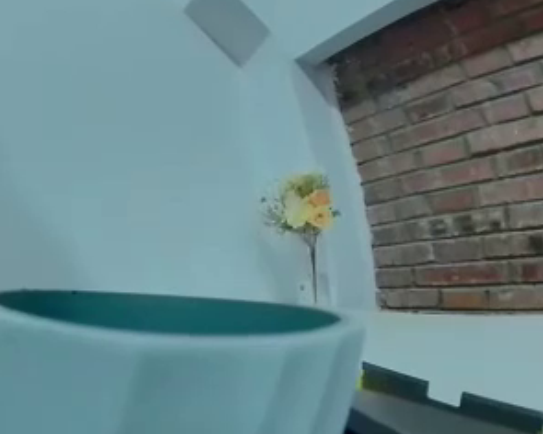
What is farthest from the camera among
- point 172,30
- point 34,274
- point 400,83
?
point 400,83

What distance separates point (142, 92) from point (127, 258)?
0.365 m

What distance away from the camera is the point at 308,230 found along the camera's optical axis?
1.832ft

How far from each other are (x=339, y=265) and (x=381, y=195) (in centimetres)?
23.0

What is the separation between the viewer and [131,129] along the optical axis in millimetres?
501

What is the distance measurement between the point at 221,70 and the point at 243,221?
0.429 metres

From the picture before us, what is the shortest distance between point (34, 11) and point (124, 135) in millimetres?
350

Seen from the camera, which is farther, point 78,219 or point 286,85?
point 286,85

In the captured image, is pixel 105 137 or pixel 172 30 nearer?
pixel 105 137

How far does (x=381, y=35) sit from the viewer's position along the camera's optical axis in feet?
2.349

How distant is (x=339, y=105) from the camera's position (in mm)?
828

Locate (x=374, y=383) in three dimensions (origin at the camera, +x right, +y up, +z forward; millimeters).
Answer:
(116, -165, 274)

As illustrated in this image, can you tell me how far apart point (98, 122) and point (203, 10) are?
458mm

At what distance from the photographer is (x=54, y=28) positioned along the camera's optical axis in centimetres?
39.3

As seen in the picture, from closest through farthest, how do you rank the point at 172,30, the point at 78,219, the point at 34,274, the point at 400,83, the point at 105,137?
the point at 34,274, the point at 78,219, the point at 105,137, the point at 172,30, the point at 400,83

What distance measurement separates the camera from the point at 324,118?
77.0cm

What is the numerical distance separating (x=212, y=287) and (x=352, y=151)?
543 millimetres

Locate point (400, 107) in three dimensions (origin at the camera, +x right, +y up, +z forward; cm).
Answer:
(34.3, 27.4, 72.7)

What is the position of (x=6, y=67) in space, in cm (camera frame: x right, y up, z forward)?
(-44.7, 29.5, 31.4)

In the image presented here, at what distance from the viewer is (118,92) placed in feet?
1.608

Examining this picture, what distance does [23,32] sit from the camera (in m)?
0.341

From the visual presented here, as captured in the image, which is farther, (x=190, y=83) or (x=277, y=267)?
(x=277, y=267)

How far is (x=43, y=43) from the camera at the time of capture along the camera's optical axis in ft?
1.223
